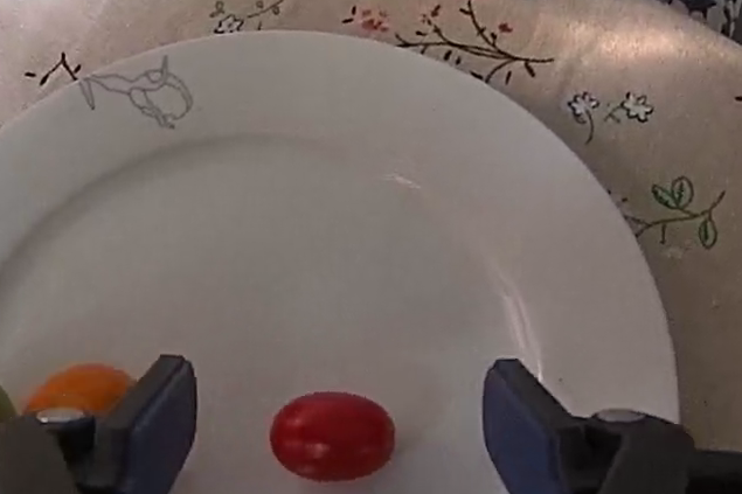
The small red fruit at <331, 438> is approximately 2.6cm in width.
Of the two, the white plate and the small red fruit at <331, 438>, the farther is the white plate.
